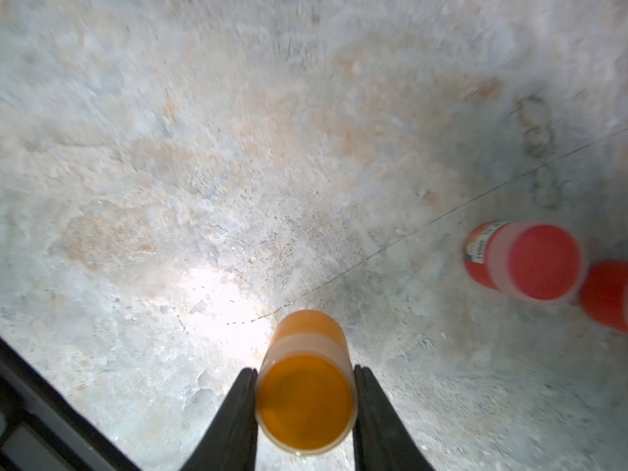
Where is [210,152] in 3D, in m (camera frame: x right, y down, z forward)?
(-0.060, -0.045, 0.149)

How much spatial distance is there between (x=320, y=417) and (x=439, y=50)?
175 mm

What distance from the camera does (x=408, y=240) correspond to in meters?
0.15

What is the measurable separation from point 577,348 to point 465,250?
0.08m

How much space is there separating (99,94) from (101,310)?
0.12 meters

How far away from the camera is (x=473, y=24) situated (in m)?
0.15

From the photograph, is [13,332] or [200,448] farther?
[13,332]

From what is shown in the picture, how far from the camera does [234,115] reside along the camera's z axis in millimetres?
149

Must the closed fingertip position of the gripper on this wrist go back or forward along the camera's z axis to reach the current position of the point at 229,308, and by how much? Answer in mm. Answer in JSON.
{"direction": "forward", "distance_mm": 54}

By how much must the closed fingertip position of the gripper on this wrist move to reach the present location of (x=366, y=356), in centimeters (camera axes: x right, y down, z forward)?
(3.4, 1.4, 5.5)

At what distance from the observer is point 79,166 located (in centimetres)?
14.8

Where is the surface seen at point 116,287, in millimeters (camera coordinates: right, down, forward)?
(-116, 29, 150)

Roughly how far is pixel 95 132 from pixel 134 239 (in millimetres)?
63

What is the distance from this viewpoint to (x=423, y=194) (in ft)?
0.49

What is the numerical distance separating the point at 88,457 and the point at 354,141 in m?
0.23

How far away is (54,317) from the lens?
0.15 metres

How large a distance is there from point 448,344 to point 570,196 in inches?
3.94

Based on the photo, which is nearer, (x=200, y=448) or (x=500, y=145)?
(x=200, y=448)

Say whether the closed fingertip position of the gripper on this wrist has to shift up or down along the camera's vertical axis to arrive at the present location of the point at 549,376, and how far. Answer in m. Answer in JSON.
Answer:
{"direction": "down", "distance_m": 0.022}

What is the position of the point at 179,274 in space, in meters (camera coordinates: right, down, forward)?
(-0.078, 0.021, 0.150)

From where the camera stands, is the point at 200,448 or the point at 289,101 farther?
the point at 289,101

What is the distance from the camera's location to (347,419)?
0.08 meters

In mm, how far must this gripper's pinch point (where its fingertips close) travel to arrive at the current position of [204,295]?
82

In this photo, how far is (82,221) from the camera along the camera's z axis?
0.15 m

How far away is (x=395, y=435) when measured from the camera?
67mm
